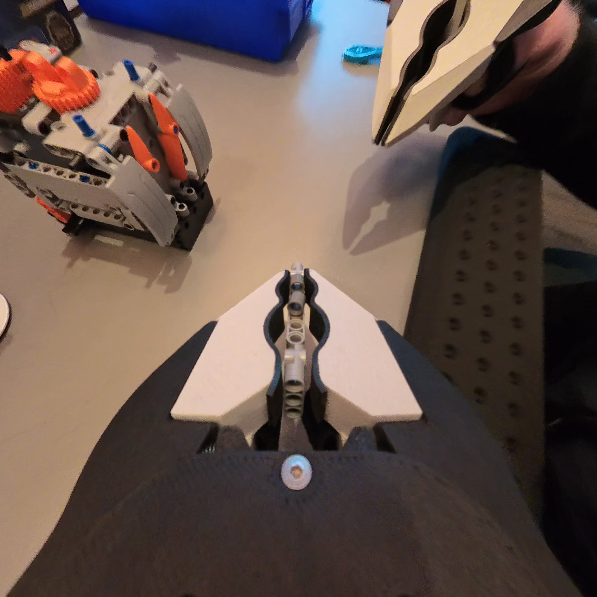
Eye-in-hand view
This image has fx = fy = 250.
how far apart the spot at (552, 418) and the long grey holed beam at (294, 339)
Use mm.
Answer: 210 mm
In this image, which is closer: the spot at (63, 182) or the long grey holed beam at (294, 339)?
Answer: the long grey holed beam at (294, 339)
Is the spot at (332, 252) less than 300 mm out from the lens? (Y/N)
Answer: Y
The spot at (209, 440) to the spot at (230, 415), how far, in mm?
Answer: 7 mm
Compute the norm of the vector from the spot at (63, 182) to the spot at (163, 416). Use mm.
Answer: 167 mm
how much deeper in the frame is the spot at (552, 418) than the spot at (209, 440)
Use mm.
Answer: 118 mm
